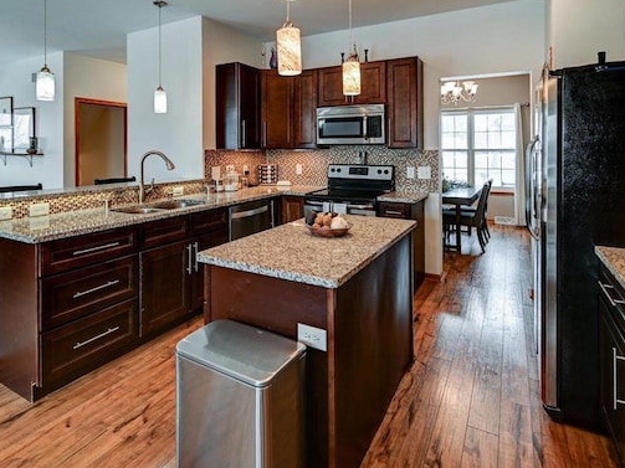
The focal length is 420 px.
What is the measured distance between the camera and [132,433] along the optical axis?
2.04 meters

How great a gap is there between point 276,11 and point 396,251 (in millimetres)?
3111

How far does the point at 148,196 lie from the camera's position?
3.64 metres

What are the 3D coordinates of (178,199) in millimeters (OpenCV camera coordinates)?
(-1245, -323, 3864)

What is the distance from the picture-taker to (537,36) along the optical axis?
13.7 ft

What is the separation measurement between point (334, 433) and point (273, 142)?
3.88 meters

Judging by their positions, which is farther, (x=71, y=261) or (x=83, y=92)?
(x=83, y=92)

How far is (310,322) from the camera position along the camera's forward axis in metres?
1.60

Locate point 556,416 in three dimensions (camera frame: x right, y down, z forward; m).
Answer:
(1.22, 0.91, 2.20)

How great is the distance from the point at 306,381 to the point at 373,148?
12.2 feet

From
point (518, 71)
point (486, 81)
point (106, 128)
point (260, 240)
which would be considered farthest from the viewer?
point (486, 81)

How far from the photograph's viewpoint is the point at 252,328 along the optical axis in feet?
5.47

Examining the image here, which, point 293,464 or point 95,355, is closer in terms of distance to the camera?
point 293,464

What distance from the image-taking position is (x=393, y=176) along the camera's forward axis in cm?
478

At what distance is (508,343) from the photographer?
124 inches

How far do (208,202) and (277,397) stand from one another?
99.2 inches

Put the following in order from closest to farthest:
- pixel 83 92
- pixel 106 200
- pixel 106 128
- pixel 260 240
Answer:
1. pixel 260 240
2. pixel 106 200
3. pixel 83 92
4. pixel 106 128

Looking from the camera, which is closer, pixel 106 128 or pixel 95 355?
pixel 95 355

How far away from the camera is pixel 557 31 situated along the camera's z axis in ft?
10.3

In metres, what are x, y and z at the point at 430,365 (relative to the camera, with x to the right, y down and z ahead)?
(0.76, 0.85, 2.81)

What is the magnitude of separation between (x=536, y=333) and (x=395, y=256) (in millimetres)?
1360

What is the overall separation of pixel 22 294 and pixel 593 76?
10.0 feet

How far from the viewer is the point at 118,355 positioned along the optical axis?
2801 mm
